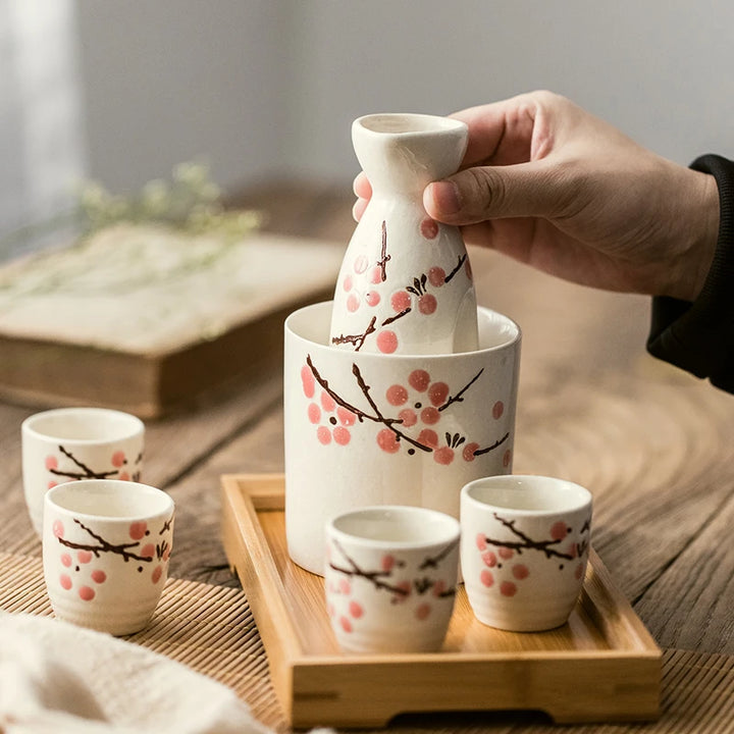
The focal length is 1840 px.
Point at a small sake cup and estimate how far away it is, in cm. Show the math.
Position in the image: (524, 548)
Endpoints: (520, 630), (528, 475)
Apparent size = √((528 − 520)² + (630 − 475)²) = 155 px
True size ≈ 5.9 cm
Depth = focal length × true size ÷ apparent size = 1840 × 5.9 ÷ 155 = 70.0 cm
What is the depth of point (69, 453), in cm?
80.8
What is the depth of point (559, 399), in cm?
109.2
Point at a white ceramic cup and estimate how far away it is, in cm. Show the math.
Position in the image: (390, 424)
Endpoints: (286, 465), (517, 373)
Apparent size = √((517 − 286)² + (465 − 373)²) = 249 px
True size ≈ 9.9 cm
Depth = focal length × true size ÷ apparent size = 1840 × 9.9 ÷ 249 = 73.2 cm
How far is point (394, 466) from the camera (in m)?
0.73
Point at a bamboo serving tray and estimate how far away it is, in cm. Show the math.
Position in the image: (446, 676)
Endpoints: (250, 599), (657, 694)
Apparent size = √((657 − 250)² + (694 − 599)²) = 418 px
True size ≈ 15.3 cm
Depth = focal length × true size ÷ apparent size = 1840 × 15.3 ÷ 418 = 67.3 cm
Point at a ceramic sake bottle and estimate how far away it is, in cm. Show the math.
Position in the image: (405, 245)
Endpoints: (403, 353), (407, 114)
Apparent size = √((407 − 403)² + (353 − 114)²) = 239 px
True size ≈ 9.6 cm
Depth = focal length × true size ÷ apparent size = 1840 × 9.6 ÷ 239 = 73.9 cm
